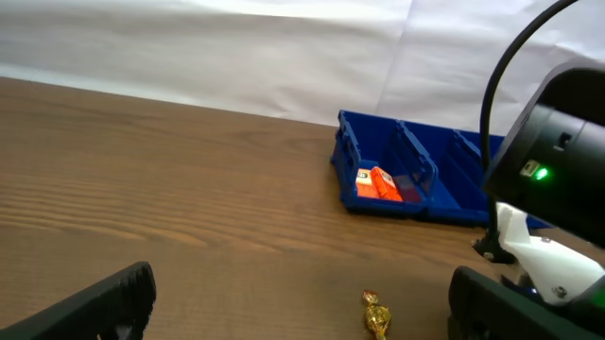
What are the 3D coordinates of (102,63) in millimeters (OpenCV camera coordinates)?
(-350, -194, 550)

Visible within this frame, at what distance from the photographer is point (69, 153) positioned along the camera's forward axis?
40.3cm

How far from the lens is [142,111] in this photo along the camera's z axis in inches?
21.24

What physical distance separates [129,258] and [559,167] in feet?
1.049

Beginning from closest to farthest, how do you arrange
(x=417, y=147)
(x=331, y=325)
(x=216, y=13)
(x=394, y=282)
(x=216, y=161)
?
(x=331, y=325) → (x=394, y=282) → (x=417, y=147) → (x=216, y=161) → (x=216, y=13)

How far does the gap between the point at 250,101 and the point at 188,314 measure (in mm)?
426

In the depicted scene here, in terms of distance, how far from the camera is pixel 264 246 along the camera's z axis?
1.081 feet

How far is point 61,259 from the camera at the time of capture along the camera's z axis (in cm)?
27.3

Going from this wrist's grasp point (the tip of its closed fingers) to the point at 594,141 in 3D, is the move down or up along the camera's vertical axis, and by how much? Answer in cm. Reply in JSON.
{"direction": "up", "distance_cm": 4.7}

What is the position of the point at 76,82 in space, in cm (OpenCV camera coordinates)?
(-41.0, -16.5, 56.6)

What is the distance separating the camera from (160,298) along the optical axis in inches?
10.18

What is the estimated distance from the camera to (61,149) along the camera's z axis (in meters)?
0.408

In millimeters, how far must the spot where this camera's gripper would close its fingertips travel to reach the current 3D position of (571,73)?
131

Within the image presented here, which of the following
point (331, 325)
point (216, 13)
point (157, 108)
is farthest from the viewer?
point (157, 108)

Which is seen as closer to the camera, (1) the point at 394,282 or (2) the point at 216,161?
(1) the point at 394,282

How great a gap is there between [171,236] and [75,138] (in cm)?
24.9

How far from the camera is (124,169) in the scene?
0.397 metres

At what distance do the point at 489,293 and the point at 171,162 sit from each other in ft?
1.373

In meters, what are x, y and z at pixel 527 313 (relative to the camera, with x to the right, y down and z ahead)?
(0.049, 0.030, 0.064)

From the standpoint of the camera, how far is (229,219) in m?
0.354

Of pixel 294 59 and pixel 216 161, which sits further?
pixel 294 59

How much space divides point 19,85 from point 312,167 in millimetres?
541

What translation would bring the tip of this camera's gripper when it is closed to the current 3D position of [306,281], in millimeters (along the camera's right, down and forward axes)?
(10, 73, 203)

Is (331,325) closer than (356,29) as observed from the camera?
Yes

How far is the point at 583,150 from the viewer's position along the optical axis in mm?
113

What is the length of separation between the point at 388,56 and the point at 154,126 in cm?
42.4

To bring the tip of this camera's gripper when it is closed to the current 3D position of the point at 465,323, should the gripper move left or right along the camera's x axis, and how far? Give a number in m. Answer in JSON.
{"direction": "right", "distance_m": 0.046}
